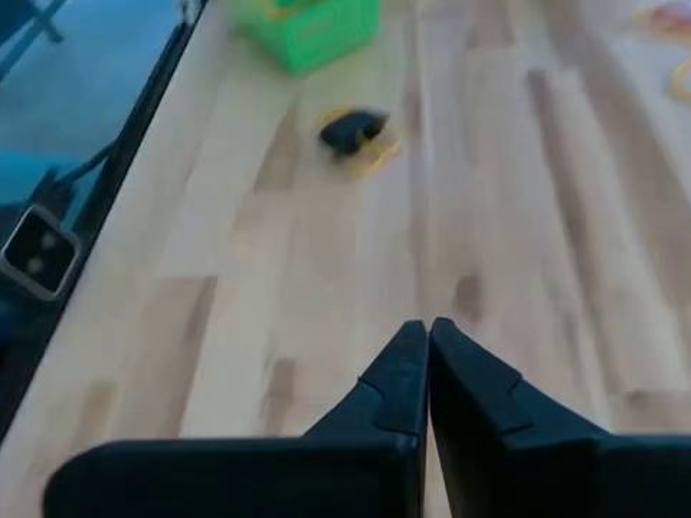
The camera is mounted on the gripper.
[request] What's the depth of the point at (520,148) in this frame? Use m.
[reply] 0.333
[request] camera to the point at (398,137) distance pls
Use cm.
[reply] 35.7
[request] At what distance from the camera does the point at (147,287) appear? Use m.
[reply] 0.306
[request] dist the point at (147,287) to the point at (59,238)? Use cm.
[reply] 6.0
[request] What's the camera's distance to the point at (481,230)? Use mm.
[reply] 296
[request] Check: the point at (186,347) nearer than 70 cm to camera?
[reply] yes
